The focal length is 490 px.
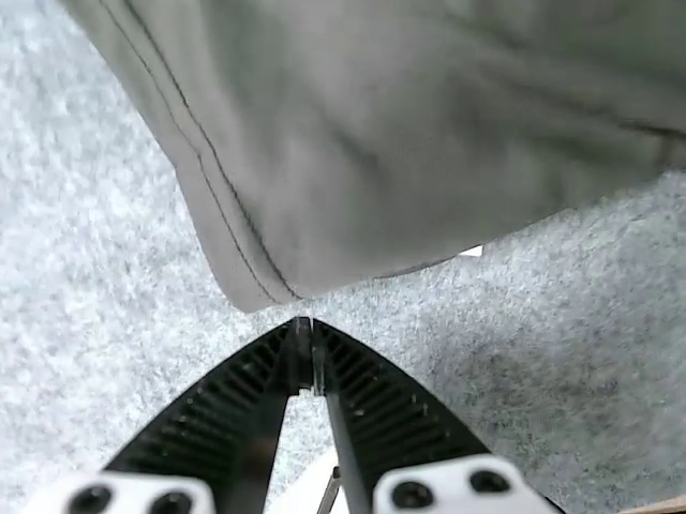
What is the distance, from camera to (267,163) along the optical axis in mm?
170

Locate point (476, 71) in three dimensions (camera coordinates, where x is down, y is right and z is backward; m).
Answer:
(-0.059, 0.047, -0.158)

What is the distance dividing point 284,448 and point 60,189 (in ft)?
0.433

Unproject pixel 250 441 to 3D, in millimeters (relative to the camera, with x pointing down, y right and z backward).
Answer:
(34, -15, -87)

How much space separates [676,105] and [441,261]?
9.0 centimetres

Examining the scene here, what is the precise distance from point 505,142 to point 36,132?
16.2 centimetres

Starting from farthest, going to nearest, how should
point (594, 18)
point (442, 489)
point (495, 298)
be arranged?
point (495, 298)
point (594, 18)
point (442, 489)

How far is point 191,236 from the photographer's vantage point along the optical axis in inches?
7.05

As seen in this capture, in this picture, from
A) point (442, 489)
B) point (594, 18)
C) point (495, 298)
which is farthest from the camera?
point (495, 298)

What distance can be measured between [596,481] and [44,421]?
0.231m

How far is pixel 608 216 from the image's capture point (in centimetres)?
16.9

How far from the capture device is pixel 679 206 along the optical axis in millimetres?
166

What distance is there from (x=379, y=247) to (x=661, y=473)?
149mm

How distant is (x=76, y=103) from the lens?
16.8cm

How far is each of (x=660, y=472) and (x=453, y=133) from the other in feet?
0.530

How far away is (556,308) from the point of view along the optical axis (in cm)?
17.9

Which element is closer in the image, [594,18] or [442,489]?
[442,489]

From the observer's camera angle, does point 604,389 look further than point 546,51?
Yes

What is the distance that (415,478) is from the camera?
0.244 feet

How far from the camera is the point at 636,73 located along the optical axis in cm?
15.5

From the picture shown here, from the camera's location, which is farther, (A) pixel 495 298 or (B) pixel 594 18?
(A) pixel 495 298

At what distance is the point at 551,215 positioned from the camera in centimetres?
17.0

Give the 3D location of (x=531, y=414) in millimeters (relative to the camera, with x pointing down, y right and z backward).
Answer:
(64, 78, -192)
